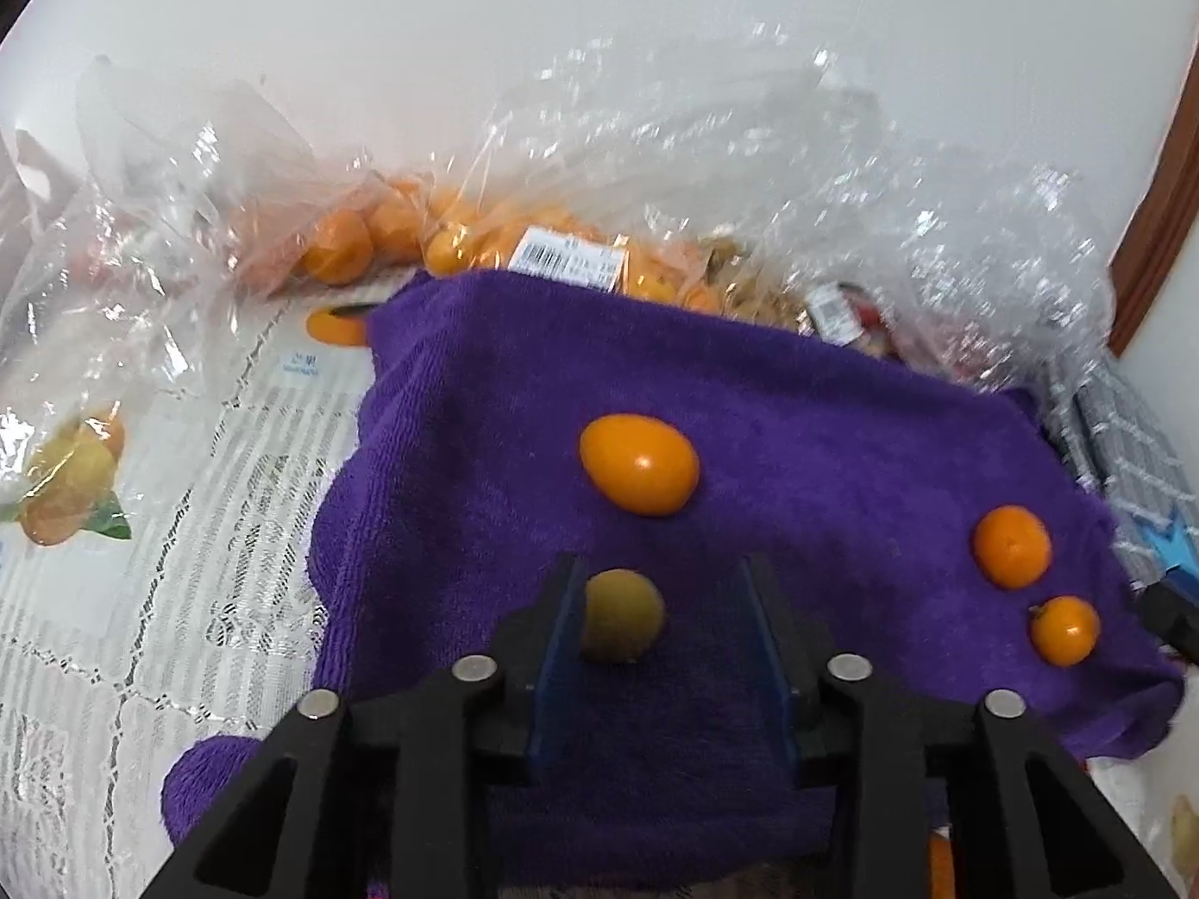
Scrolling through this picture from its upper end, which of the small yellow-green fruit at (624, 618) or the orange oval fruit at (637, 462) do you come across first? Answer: The orange oval fruit
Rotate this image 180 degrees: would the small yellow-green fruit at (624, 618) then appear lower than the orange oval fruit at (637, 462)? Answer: No
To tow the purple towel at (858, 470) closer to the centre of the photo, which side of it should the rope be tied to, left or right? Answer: Left
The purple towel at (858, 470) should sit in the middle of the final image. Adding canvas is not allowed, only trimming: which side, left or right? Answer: Left
